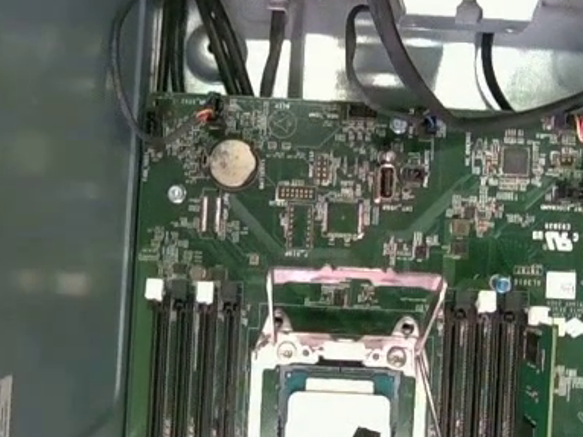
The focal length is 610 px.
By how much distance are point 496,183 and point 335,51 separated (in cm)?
9.5

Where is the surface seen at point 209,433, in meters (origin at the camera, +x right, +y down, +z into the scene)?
(-0.035, 0.092, 0.259)

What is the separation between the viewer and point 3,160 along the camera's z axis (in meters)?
0.15

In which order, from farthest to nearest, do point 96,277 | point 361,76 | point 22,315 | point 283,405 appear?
point 361,76 > point 283,405 > point 96,277 > point 22,315

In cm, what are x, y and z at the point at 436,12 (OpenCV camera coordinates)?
(4.4, -6.3, 18.3)

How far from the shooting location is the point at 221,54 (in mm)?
275

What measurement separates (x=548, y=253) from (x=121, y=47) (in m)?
0.20

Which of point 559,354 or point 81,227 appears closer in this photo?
point 81,227

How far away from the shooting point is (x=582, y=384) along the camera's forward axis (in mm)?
259

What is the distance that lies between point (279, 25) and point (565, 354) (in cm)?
19.6

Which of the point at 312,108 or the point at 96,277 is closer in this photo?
the point at 96,277

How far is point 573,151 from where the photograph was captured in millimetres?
263

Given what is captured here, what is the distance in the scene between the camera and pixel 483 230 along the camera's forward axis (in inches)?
10.32

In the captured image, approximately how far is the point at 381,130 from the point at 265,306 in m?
0.09

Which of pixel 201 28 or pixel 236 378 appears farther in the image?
pixel 201 28

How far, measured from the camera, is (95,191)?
218 millimetres

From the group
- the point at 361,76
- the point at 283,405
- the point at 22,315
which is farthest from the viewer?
the point at 361,76

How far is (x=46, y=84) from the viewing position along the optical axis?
173 millimetres

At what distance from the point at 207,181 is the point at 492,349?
143 mm

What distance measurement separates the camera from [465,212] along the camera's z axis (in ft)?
0.86

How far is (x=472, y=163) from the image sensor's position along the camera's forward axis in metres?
0.26

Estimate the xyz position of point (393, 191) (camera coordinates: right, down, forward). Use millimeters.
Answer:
(42, -11, 250)

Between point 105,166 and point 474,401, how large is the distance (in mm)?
180
